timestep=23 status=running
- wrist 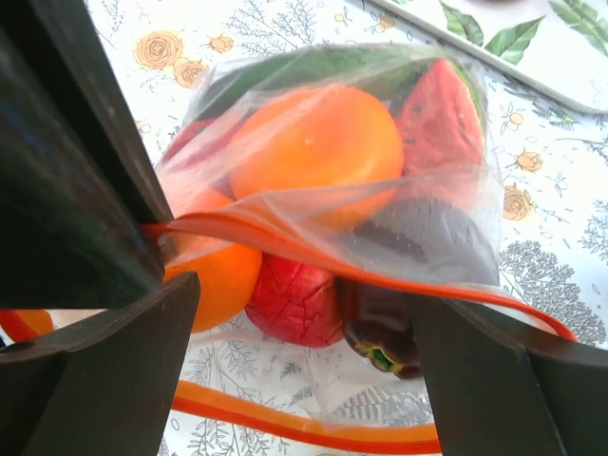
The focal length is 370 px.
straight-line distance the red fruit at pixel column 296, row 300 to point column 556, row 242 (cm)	21
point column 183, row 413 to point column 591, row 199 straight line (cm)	34
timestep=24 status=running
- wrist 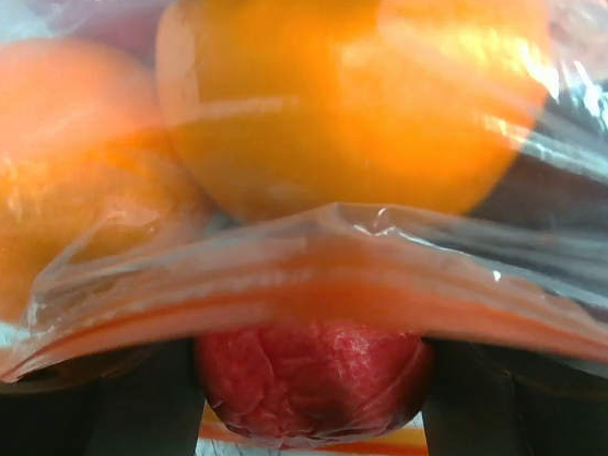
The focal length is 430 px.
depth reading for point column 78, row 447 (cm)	4
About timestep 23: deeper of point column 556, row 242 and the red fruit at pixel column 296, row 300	point column 556, row 242
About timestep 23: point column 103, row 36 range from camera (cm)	33
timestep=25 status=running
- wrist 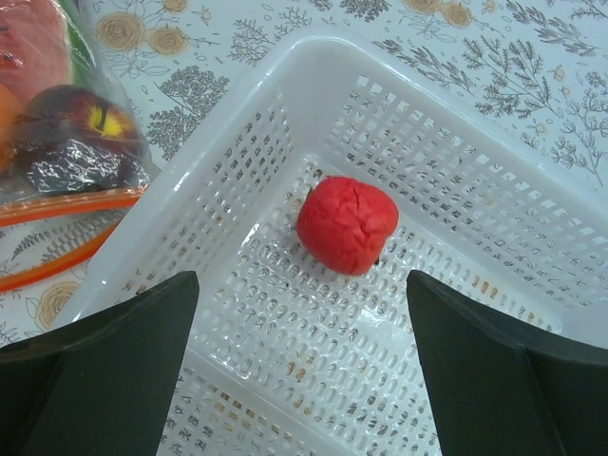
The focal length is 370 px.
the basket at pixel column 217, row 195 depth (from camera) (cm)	23
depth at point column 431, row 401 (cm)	12
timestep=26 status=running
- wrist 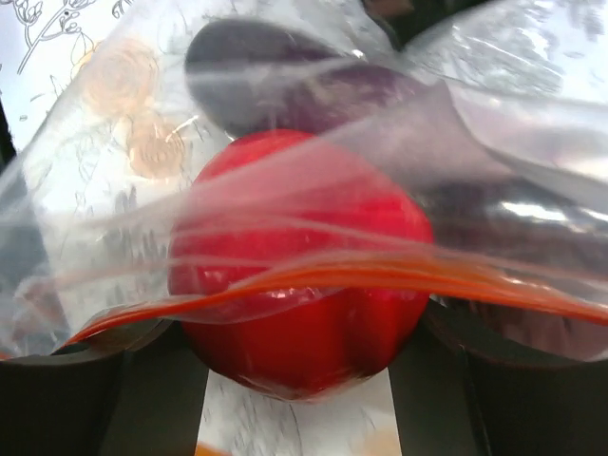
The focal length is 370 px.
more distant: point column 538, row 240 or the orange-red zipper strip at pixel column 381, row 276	point column 538, row 240
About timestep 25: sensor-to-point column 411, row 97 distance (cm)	23
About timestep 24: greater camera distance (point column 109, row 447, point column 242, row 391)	point column 242, row 391
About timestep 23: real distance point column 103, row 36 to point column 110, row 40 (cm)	1
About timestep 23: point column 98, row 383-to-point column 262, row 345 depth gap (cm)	18
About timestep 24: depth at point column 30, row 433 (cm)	4
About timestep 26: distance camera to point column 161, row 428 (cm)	8
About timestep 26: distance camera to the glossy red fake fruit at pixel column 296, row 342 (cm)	9
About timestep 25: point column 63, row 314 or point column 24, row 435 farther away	point column 63, row 314
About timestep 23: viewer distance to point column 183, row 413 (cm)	25
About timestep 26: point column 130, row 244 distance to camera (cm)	16
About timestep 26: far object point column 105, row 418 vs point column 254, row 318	point column 254, row 318
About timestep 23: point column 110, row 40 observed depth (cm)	33
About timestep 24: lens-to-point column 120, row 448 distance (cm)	5
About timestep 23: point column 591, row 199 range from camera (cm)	28
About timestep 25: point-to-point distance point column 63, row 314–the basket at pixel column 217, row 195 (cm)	10
